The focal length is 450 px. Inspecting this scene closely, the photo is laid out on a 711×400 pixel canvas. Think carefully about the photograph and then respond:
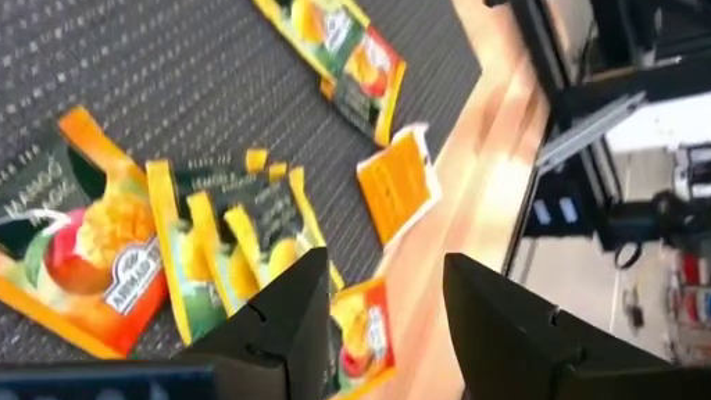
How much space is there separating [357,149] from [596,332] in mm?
230

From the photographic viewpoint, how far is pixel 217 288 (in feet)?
0.64

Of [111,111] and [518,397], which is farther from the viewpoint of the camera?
[111,111]

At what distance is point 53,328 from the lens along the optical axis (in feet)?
0.51

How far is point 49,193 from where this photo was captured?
0.16 meters

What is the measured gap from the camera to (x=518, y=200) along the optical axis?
484mm

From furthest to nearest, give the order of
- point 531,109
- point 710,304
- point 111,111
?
point 710,304 → point 531,109 → point 111,111

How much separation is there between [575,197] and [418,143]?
430mm

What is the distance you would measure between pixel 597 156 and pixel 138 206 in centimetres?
65.6

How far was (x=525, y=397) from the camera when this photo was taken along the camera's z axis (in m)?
0.07

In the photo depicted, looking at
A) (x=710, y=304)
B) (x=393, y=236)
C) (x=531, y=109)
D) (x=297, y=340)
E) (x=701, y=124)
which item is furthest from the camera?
(x=710, y=304)

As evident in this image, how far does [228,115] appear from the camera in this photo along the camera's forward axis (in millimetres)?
220

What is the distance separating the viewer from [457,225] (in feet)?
1.25

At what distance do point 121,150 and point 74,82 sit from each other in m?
0.03

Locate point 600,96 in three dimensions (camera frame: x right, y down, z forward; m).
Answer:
(0.301, -0.127, 0.549)

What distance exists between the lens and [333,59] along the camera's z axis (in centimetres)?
27.2

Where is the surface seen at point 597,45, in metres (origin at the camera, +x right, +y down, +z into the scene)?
(0.448, -0.286, 0.823)

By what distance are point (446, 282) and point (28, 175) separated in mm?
145

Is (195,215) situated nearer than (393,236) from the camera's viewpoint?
Yes

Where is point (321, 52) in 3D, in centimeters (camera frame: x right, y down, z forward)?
(-2.0, -8.8, 26.5)

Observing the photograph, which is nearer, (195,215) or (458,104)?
(195,215)

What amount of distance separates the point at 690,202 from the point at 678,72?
0.23 m

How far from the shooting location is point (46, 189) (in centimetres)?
15.6
